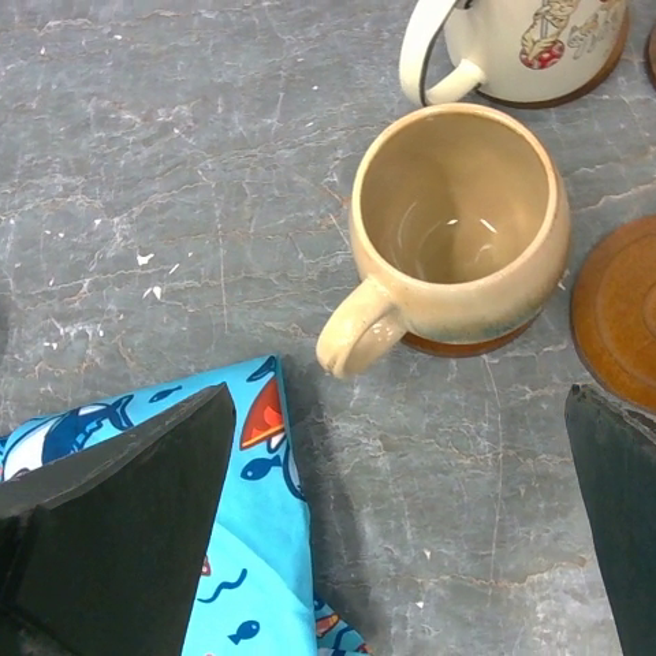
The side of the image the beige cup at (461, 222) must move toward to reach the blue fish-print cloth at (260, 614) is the left.
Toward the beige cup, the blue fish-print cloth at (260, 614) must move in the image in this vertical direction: up.
